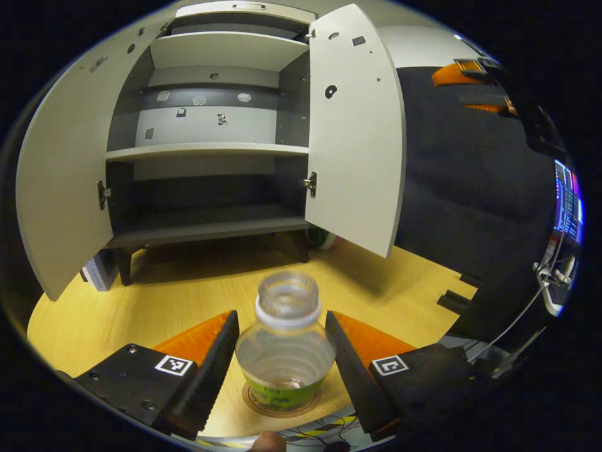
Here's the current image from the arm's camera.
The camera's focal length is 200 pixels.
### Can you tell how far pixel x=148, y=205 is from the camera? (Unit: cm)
about 47.8cm

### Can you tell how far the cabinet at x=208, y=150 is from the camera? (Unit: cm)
about 36.3cm

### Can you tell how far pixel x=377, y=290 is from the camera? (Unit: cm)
about 41.9cm

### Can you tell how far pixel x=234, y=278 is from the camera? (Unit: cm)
about 42.6cm

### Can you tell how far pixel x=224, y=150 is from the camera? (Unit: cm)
about 37.7cm

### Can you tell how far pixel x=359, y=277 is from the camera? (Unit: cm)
about 47.5cm

